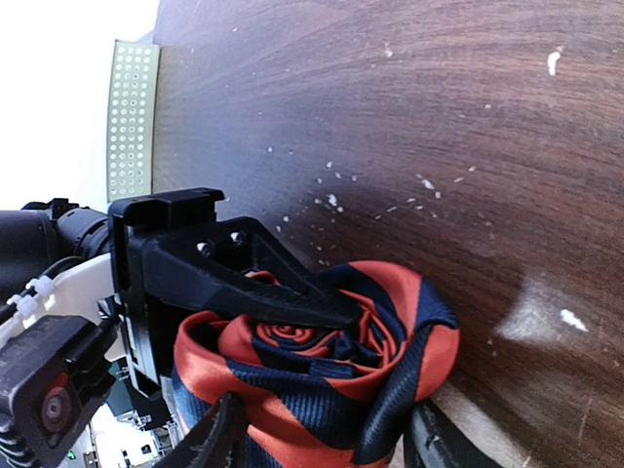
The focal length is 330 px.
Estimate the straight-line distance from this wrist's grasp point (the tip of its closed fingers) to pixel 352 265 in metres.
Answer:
0.05

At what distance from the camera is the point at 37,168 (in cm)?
53.3

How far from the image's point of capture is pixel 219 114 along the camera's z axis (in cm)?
24.3

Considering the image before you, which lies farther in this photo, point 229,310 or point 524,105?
point 229,310

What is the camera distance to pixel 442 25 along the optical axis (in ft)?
0.29

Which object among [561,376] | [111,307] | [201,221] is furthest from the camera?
[201,221]

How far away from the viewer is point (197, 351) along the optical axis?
0.09 metres

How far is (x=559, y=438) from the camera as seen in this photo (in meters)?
0.07

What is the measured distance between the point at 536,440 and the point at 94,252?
208 mm

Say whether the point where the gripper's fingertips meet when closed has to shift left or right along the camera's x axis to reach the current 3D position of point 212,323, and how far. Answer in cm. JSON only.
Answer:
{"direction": "left", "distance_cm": 3.7}

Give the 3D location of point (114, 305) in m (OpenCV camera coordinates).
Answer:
(-0.092, 0.033, 0.129)

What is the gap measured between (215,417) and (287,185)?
12.2 cm

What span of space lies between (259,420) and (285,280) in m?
0.06

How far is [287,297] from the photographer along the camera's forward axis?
0.11m

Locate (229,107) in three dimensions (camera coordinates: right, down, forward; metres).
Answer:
(-0.064, -0.091, 0.226)

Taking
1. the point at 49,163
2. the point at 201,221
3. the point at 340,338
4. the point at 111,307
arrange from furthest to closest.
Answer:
the point at 49,163, the point at 201,221, the point at 111,307, the point at 340,338

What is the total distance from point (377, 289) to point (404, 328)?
1.8 centimetres

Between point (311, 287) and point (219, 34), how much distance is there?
23.8cm

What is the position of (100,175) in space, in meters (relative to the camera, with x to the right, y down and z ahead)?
(-0.490, -0.129, 0.633)

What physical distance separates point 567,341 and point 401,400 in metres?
0.05

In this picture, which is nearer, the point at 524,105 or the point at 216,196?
the point at 524,105

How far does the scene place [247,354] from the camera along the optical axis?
0.09 metres

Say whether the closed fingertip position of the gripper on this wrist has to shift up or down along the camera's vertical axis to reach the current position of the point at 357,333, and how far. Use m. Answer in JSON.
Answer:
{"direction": "up", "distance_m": 0.022}

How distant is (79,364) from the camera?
80 millimetres

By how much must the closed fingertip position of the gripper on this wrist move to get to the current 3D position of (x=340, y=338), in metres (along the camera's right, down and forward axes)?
(0.006, -0.021, 0.008)

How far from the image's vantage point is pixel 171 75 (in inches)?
15.19

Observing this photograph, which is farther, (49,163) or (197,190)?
(49,163)
